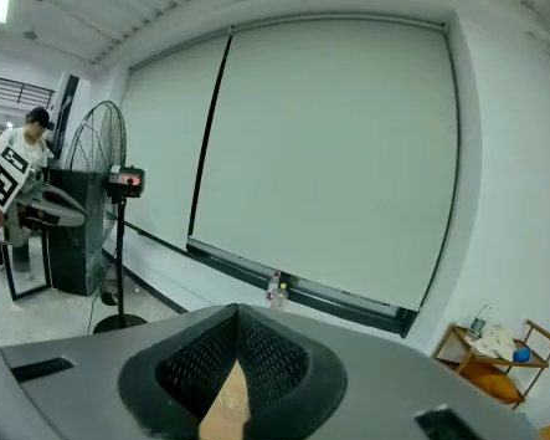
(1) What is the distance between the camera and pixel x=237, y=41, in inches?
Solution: Approx. 47.9 inches
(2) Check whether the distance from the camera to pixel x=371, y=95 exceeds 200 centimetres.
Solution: No
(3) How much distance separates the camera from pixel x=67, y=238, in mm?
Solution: Approx. 891 millimetres
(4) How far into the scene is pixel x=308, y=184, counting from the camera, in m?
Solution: Approx. 1.152 metres
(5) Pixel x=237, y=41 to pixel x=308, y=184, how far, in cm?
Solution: Approx. 139.0 centimetres
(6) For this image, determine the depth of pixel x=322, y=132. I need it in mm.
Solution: Approx. 1104 millimetres
